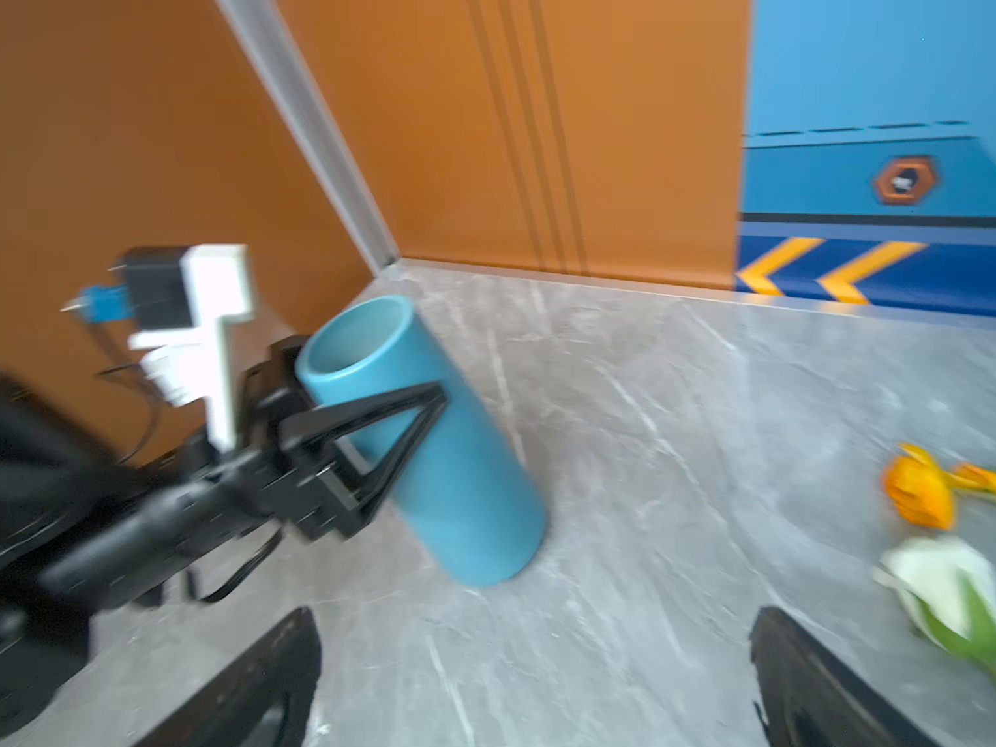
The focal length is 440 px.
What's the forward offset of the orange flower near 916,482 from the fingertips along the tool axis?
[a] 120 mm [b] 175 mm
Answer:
[b]
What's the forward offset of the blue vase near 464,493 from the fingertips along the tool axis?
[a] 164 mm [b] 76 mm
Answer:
[a]
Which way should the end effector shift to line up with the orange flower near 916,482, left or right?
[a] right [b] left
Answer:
[a]
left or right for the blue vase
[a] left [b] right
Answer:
[a]
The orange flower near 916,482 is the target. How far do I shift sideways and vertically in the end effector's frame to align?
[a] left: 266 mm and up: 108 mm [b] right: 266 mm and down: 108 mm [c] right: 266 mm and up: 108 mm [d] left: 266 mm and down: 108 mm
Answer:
[b]
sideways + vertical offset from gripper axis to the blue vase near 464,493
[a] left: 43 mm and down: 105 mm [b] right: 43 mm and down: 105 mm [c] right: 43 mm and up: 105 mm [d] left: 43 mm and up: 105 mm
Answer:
[a]
